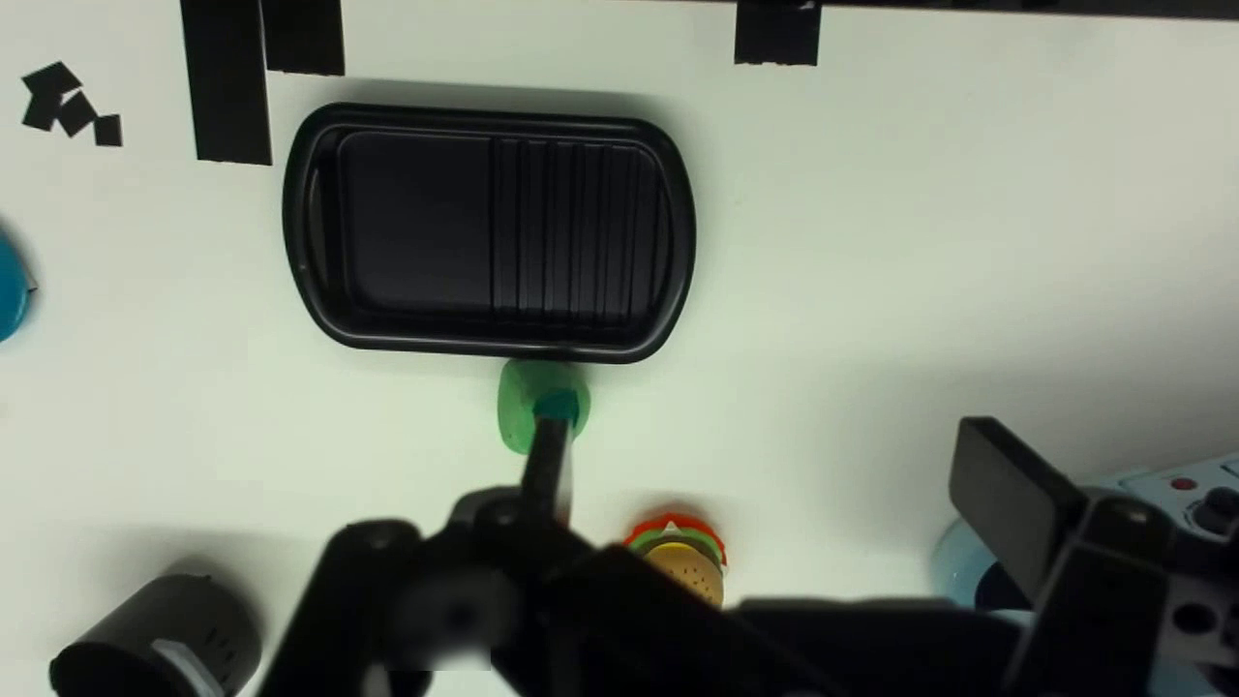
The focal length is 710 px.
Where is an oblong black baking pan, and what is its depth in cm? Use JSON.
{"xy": [492, 228], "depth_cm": 46.6}
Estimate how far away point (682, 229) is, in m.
0.431
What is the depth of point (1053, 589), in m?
0.090
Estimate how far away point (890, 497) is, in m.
0.510
